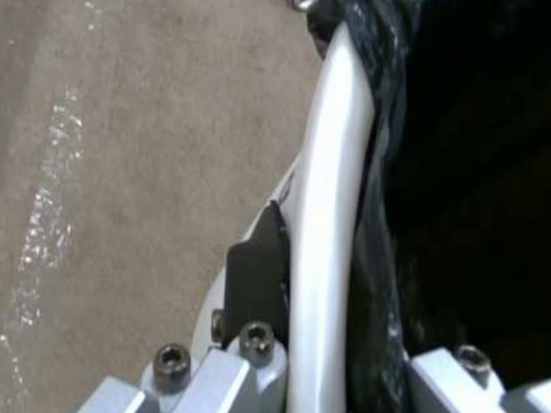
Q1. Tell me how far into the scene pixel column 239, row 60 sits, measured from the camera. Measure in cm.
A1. About 74.0 centimeters.

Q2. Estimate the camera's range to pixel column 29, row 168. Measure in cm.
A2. About 53.7 centimeters.

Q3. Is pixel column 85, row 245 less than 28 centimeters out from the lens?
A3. No.

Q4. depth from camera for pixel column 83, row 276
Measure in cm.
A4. About 50.4 centimeters.

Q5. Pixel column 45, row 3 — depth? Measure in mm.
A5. About 652 millimeters.

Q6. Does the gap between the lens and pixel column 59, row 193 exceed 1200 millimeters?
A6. No.

